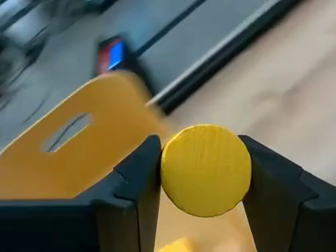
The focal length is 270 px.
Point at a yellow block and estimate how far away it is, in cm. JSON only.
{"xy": [206, 171], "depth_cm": 8.5}
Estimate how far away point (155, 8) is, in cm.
229.0
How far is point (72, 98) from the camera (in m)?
0.294
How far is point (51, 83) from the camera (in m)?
2.242
